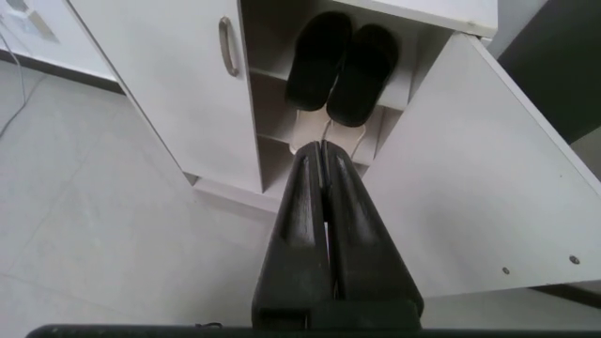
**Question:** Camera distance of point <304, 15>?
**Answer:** 60.3 centimeters or so.

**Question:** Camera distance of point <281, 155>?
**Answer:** 97.1 centimeters or so.

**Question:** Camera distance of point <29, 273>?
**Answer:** 91.8 centimeters or so.

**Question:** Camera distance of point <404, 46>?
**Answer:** 57.1 centimeters or so.

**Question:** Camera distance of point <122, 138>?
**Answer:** 111.1 centimeters or so.

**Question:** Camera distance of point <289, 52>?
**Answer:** 58.9 centimeters or so.

